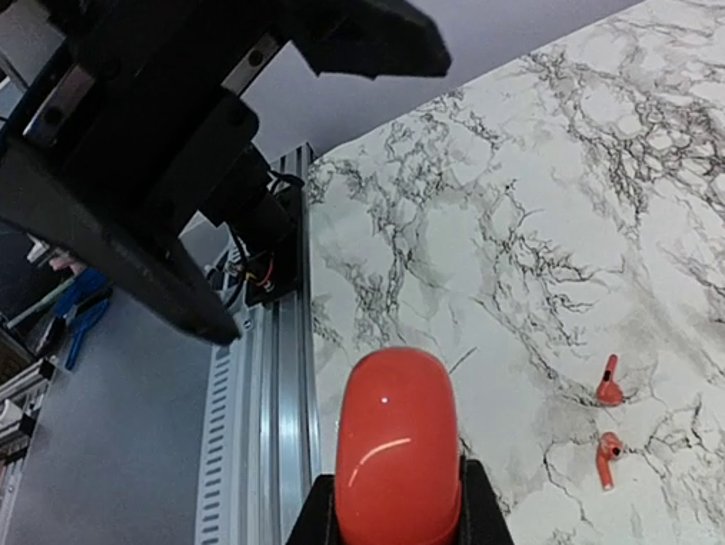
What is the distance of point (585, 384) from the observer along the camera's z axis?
0.285 metres

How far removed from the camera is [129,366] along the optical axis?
57.3cm

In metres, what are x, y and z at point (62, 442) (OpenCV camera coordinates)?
(-0.393, 0.228, 0.539)

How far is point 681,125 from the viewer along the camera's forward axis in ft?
1.240

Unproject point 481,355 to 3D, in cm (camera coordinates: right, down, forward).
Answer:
(8.4, 5.9, 34.0)

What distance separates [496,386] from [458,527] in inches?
10.15

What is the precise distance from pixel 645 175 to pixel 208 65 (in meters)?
0.366

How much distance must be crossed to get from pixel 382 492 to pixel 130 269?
63mm

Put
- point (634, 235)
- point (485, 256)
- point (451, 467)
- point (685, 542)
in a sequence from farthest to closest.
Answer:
point (485, 256) → point (634, 235) → point (685, 542) → point (451, 467)

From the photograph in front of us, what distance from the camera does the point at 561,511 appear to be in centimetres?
24.1

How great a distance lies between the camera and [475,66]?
2.219 ft

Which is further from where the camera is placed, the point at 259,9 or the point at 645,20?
the point at 645,20

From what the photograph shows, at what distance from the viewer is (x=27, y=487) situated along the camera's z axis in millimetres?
513

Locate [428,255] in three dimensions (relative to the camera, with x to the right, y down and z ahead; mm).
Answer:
(59, -15, 438)

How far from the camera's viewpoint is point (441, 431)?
0.247 feet

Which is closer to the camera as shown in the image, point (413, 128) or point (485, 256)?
point (485, 256)

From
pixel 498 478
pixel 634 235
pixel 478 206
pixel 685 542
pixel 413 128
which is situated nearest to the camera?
pixel 685 542

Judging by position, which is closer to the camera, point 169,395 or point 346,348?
point 346,348

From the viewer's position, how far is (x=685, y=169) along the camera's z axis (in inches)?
13.58

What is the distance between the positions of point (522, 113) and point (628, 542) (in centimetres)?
44.4

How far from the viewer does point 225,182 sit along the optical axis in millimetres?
478

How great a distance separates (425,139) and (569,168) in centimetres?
20.5

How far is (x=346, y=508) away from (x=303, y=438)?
317mm
